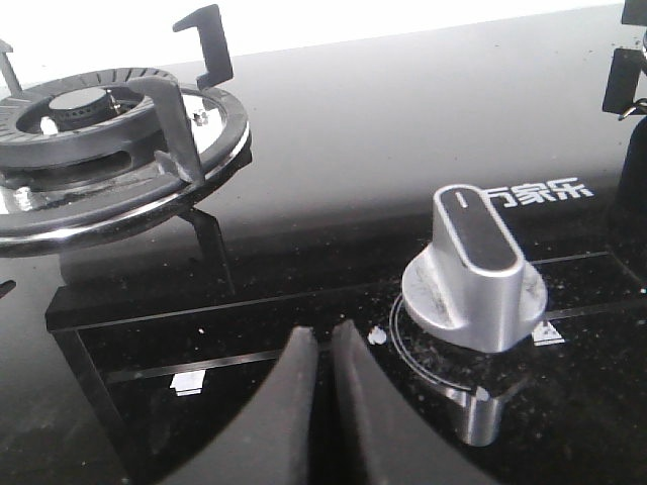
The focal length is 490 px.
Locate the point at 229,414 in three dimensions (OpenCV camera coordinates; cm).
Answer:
(-2.8, 5.8, 14.8)

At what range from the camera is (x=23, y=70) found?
0.548 m

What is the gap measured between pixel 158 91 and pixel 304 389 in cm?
18.8

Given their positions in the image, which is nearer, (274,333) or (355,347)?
(355,347)

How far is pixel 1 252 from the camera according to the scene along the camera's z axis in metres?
0.250

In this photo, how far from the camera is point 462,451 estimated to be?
0.411ft

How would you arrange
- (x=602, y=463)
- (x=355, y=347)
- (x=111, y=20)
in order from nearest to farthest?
(x=355, y=347) < (x=602, y=463) < (x=111, y=20)

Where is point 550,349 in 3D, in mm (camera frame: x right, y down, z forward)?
(71, 41, 157)

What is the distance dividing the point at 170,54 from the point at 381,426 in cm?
55.8

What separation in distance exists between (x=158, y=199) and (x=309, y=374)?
0.201 meters

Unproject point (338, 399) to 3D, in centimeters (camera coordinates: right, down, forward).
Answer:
(0.2, 3.1, 8.6)

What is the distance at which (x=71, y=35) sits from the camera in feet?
1.758

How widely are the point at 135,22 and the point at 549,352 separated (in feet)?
1.749

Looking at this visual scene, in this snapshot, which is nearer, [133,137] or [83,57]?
[133,137]

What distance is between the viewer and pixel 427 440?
0.063 meters

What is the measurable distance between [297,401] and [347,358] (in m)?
0.016

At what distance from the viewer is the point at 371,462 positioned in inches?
2.36

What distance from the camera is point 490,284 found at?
0.430 feet

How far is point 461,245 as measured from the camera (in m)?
0.139

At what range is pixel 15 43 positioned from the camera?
0.533 meters

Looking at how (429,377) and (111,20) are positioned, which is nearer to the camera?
(429,377)

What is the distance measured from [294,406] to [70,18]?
22.70 inches

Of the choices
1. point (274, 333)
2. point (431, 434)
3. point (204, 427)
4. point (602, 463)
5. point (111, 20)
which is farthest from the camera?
point (111, 20)
